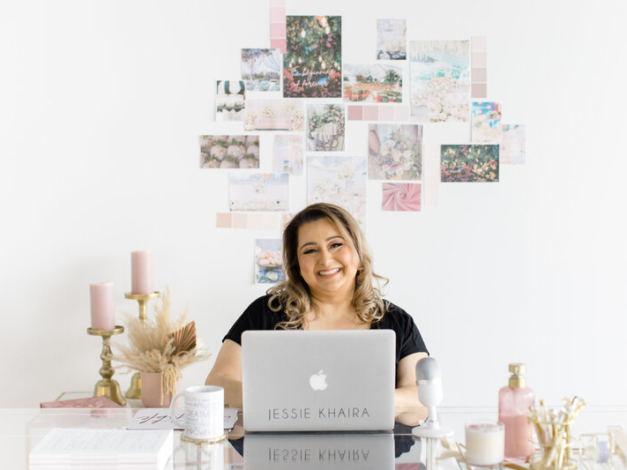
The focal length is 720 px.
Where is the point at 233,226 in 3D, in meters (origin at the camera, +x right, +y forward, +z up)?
(-0.32, 2.85, 0.03)

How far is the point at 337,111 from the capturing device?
112 inches

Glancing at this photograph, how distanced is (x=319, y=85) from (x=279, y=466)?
1.79 meters

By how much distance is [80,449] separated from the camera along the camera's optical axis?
140cm

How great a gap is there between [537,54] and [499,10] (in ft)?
0.75

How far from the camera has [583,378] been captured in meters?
2.88

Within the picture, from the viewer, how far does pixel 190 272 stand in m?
2.85

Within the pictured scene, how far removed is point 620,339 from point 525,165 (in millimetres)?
801

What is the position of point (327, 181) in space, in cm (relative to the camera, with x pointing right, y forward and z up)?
(6, 284, 21)

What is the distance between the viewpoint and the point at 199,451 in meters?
1.47

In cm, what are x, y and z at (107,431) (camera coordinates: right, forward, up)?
(-44, 153, -42)

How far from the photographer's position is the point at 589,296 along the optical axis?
2.87 meters

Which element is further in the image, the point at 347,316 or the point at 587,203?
the point at 587,203

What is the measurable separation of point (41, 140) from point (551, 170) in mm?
2008

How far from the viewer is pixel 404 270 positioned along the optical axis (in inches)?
112

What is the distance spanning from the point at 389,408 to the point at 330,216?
95 cm

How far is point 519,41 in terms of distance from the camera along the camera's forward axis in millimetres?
2831

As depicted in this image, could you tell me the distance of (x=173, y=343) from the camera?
2.55 metres

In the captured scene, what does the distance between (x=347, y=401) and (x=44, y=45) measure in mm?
2005

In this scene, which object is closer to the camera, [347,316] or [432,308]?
[347,316]
